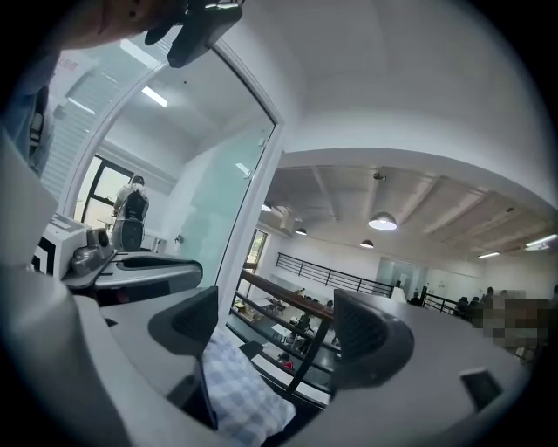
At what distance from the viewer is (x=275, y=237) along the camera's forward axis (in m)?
6.337

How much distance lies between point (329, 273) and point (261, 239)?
3.425 m

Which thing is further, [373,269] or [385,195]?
[373,269]

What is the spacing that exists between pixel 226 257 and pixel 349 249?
5.760 metres

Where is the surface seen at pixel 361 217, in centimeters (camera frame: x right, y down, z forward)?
(337.0, -23.1, 493.4)

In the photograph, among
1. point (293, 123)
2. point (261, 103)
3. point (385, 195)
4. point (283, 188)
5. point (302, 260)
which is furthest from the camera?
point (302, 260)

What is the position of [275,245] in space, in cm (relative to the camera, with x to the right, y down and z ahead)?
(-22.2, 109.1, 636.6)

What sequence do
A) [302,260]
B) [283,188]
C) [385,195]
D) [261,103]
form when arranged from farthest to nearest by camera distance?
[302,260] → [283,188] → [385,195] → [261,103]

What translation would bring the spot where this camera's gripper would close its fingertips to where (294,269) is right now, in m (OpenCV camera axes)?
(0.715, 2.171, 6.063)

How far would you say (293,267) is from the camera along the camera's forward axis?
6199 millimetres

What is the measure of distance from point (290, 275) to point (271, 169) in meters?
5.945

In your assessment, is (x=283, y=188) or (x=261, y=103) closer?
(x=261, y=103)

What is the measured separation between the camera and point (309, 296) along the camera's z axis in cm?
556.2

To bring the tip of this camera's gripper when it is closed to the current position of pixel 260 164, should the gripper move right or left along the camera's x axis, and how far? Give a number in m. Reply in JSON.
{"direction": "left", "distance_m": 0.144}

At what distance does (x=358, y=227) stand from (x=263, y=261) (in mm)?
4551

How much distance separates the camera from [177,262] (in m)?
0.099

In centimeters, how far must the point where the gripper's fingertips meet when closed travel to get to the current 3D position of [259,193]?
95.2

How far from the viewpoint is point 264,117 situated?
1.022 m

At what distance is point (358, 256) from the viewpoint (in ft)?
17.010

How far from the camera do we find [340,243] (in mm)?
5435

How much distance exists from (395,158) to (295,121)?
3.329ft

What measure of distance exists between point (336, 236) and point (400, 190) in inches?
126.76

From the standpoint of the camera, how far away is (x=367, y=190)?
332.5 cm

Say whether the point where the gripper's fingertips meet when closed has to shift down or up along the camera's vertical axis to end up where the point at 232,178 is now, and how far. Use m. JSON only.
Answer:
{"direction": "up", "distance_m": 0.439}

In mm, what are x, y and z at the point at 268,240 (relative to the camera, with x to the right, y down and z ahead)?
(-493, 793, 6054)

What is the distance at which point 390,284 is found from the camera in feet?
14.226
